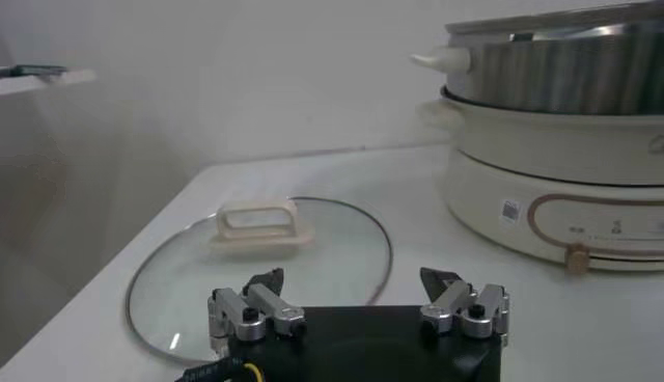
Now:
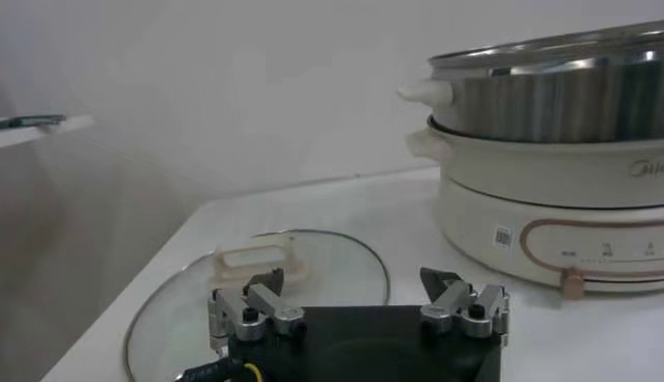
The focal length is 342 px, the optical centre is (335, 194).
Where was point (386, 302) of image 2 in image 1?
[387, 274]
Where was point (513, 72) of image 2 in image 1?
[535, 37]
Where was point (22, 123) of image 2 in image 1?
[23, 71]
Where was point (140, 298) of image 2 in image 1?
[141, 255]
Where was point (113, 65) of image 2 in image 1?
[117, 19]
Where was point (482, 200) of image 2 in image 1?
[492, 173]
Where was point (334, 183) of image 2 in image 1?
[339, 154]
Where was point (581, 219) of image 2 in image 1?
[593, 195]
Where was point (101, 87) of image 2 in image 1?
[104, 42]
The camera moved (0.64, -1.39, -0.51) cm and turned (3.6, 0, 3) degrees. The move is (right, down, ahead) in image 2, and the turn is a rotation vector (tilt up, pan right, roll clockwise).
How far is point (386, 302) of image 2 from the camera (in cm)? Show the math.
Same point in image 1: (387, 274)
Lens distortion: small
Corrected for the turn = (387, 274) rotated by (-3.6, 0, -3) degrees = (393, 294)
Shift in y = 294 - 302 = -8 px, too small to triangulate
Depth ≈ 34.3 cm
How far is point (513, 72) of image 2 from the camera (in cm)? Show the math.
Same point in image 1: (535, 37)
Lens distortion: small
Corrected for the turn = (535, 37) rotated by (-3.6, 0, -3) degrees = (522, 52)
Shift in y = 52 - 72 = -20 px
Pixels from centre = 52 - 194 = -142 px
Depth = (focal length · move down - pixels from centre · move ahead) / shift = (342 · (-1.39) - (-142) · (-0.51)) / (-20) = (-475.38 - 72.42) / (-20) = -547.8 / (-20) = 27.4 cm
